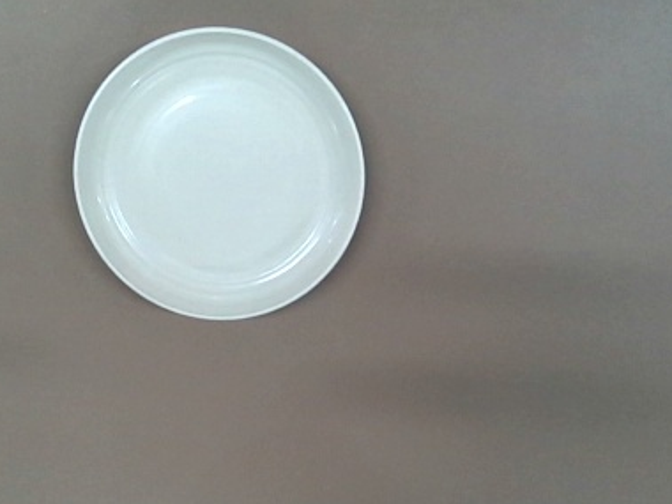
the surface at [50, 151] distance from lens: 47.6 centimeters.
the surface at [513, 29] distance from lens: 49.0 centimeters.
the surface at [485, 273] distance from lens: 52.5 centimeters.
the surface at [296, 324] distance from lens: 51.9 centimeters.
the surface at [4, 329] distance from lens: 50.0 centimeters.
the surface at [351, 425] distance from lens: 54.2 centimeters.
